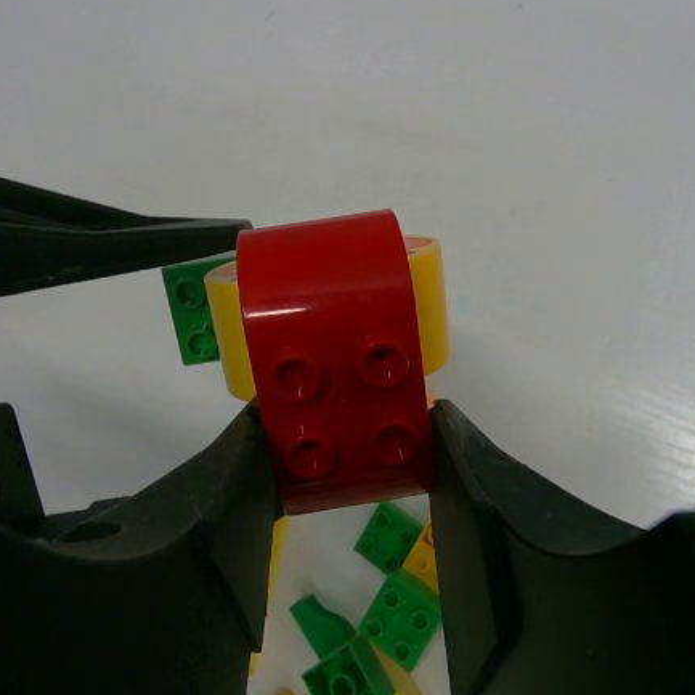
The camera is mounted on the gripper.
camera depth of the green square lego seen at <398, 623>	286 mm
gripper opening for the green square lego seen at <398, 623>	29 mm
